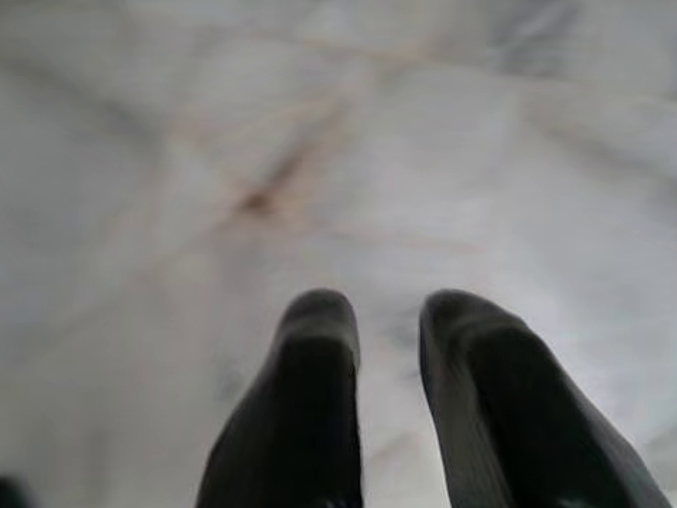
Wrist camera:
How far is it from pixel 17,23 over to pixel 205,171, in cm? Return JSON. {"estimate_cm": 36.0}
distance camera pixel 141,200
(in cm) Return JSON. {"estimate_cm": 75.0}
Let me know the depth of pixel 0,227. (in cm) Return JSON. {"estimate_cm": 74.7}
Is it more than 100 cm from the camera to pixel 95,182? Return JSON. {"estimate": false}
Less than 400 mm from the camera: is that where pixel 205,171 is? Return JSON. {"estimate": false}
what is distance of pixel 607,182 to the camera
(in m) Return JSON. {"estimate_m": 0.778}
